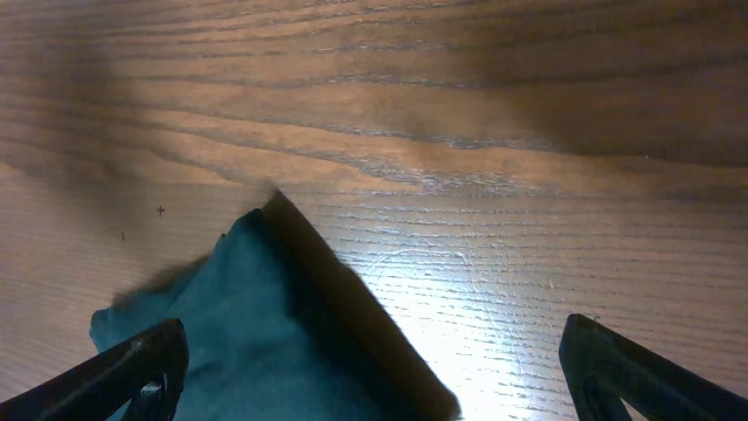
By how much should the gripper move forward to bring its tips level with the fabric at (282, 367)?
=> It's 6.3cm.
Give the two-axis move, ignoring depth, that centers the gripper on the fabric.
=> It needs 4.3cm to the left and 7.5cm down.
